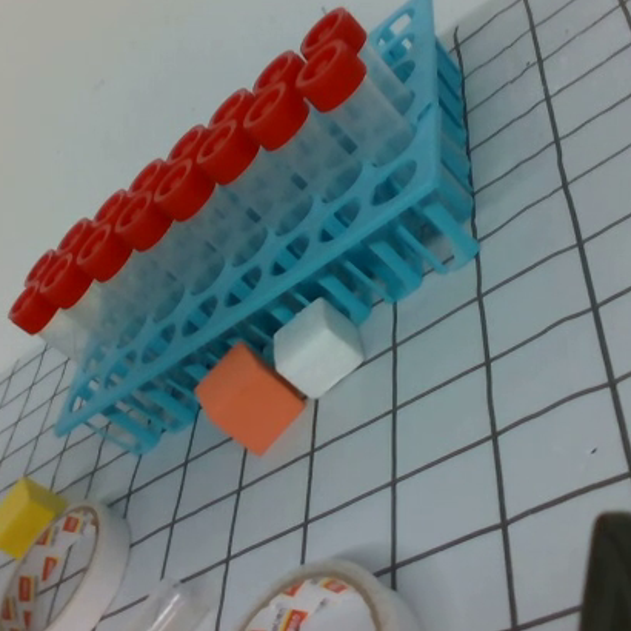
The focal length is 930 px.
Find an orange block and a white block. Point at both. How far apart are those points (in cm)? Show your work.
Orange block: pixel (247, 399), depth ≈ 43.4 cm
White block: pixel (319, 348), depth ≈ 42.6 cm
Gap in the image plane ≈ 4.1 cm
Depth gap = 43.4 − 42.6 = 0.8 cm
Straight-line distance = √(gap in the image plane² + depth gap²) = √(4.1² + 0.8²) = 4.2 cm
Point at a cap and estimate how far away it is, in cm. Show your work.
Pixel: (333, 73)
Edges: (308, 98), (353, 53)
Apparent size = √((353 − 308)² + (98 − 53)²) = 64 px
Real size ≈ 2.8 cm
Distance = focal length × real size / apparent size = 930 × 2.8 / 64 = 40.7 cm
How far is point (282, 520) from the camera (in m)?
0.403
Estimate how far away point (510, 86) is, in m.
0.496
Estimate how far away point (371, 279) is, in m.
0.444
